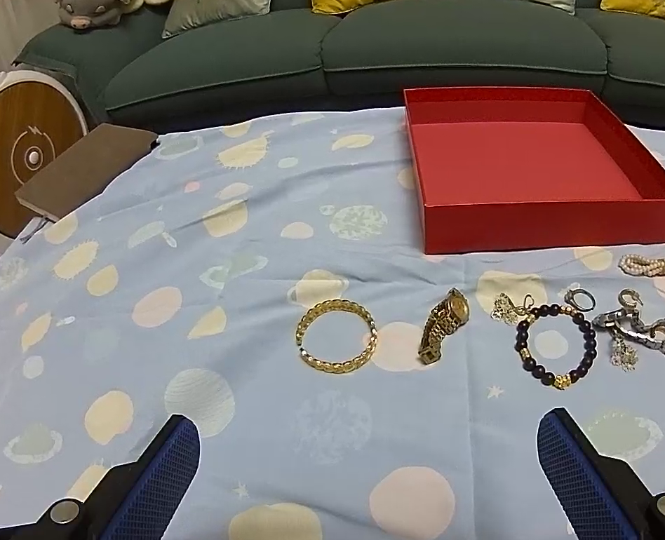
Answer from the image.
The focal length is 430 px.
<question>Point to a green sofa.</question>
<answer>x=460, y=45</answer>
